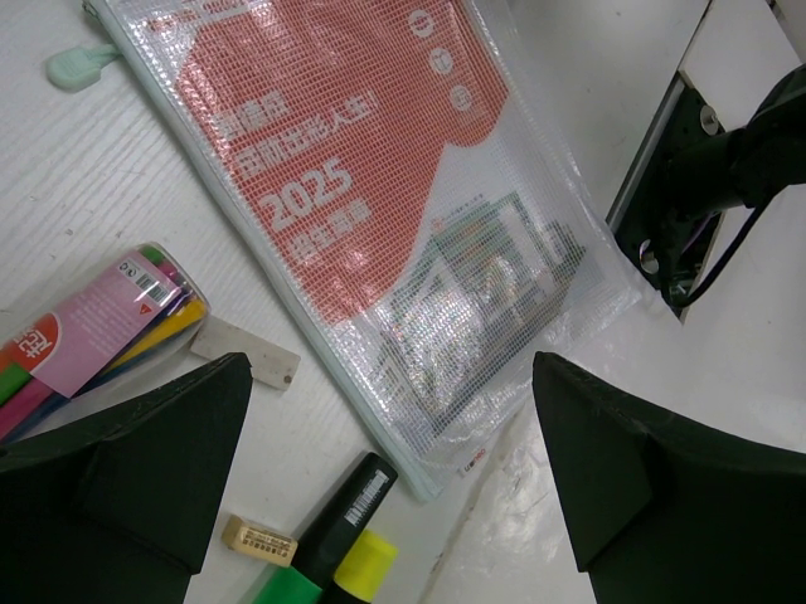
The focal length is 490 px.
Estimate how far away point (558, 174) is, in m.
0.38
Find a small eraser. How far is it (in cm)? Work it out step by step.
Location: (247, 537)
Endpoints: (224, 528), (293, 556)
Size in pixels = sqrt((293 - 224)**2 + (556 - 528)**2) = 74 px
Actual size ~ 3.7 cm
Depth = focal length * actual size / size in pixels = 490 * 3.7 / 74 = 24.5 cm
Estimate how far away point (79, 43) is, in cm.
23.0
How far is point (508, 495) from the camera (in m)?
0.34
